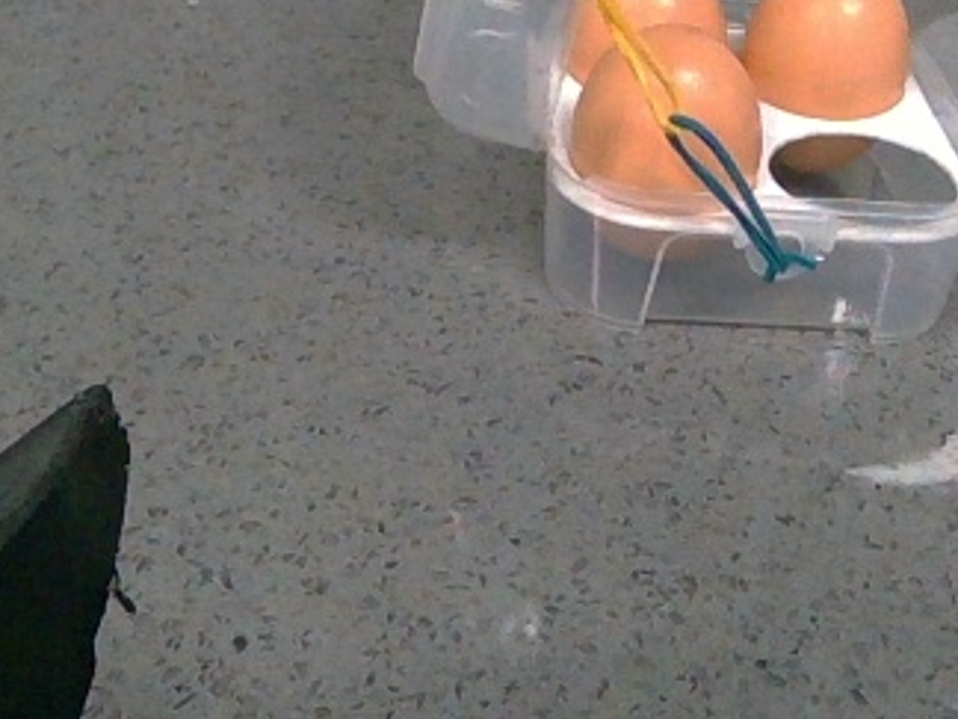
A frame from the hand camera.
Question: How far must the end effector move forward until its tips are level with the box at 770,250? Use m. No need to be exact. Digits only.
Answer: 0.13

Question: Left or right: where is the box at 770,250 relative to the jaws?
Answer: right

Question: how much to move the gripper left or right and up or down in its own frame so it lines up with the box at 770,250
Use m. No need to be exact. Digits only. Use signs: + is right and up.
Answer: (0.05, -0.06)

